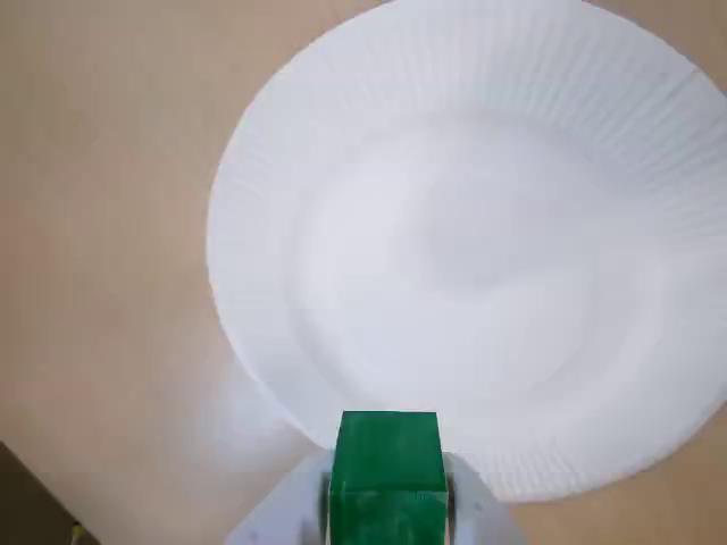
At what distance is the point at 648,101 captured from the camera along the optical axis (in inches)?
3.85

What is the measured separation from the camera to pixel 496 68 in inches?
4.02

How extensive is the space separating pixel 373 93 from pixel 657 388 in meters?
0.135

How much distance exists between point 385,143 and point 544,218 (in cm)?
5.3

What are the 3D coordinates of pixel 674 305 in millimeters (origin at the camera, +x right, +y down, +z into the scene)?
(107, 2, 123)

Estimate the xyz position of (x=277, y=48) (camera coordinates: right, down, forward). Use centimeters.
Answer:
(-1.6, -7.3, 11.5)

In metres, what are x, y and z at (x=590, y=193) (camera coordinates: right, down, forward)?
(0.075, -0.030, 0.115)

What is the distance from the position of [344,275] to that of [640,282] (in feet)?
0.305

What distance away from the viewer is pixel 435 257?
0.431ft

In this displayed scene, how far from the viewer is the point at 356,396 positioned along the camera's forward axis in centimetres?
15.8

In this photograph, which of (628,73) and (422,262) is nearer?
(628,73)

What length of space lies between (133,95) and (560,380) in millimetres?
176

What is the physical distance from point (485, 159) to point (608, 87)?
0.105ft

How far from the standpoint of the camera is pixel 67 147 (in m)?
0.142

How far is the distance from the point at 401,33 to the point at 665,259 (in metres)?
0.101

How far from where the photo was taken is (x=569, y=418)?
0.145 m

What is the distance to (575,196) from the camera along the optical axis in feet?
0.379

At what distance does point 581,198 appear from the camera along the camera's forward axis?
116 millimetres

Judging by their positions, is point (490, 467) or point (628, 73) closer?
point (628, 73)

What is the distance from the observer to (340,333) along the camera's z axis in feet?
0.491
